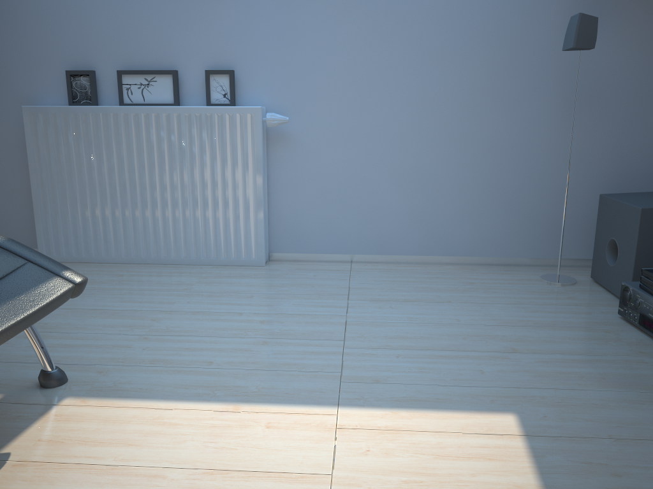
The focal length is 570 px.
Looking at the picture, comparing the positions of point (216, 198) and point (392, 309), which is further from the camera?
point (216, 198)

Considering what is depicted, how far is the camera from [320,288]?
8.33 ft

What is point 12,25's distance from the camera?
2.83 metres

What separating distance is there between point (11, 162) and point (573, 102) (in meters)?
2.89

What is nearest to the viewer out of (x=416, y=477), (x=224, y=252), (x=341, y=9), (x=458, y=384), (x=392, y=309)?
(x=416, y=477)

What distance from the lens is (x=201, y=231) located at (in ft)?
9.45

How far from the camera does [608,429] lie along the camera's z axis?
4.60 feet

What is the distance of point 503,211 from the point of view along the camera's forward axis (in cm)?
288

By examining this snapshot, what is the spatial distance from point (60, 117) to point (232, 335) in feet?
5.21

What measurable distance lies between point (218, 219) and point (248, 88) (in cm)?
67

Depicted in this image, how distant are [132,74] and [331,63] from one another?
0.99 meters

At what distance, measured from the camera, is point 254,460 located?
127 cm

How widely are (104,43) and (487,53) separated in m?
1.89

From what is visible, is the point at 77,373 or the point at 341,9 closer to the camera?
the point at 77,373

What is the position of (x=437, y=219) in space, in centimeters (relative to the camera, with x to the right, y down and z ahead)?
(57, -13, 291)

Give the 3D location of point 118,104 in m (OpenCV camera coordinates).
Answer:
(-1.06, -0.72, 2.89)

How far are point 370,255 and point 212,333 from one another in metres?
1.19

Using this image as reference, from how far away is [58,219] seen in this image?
9.56ft

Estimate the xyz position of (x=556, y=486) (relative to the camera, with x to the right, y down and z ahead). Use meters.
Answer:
(0.48, 0.51, 1.18)

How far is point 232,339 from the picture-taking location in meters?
1.95

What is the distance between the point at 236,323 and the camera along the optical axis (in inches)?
82.8

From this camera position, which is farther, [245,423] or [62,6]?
[62,6]

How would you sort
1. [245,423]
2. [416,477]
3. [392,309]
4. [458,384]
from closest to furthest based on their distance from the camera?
[416,477] < [245,423] < [458,384] < [392,309]
